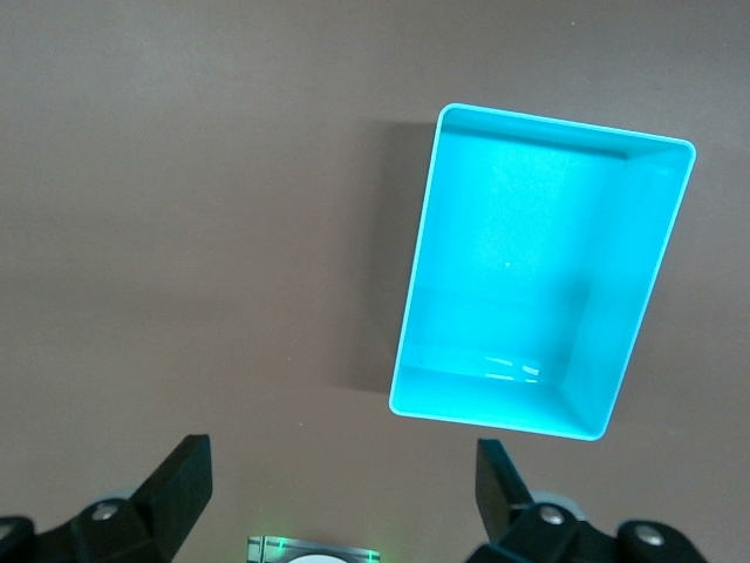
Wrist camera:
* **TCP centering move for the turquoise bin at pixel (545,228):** right 0.213 m, up 0.081 m
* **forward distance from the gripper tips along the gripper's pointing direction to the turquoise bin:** 0.381 m
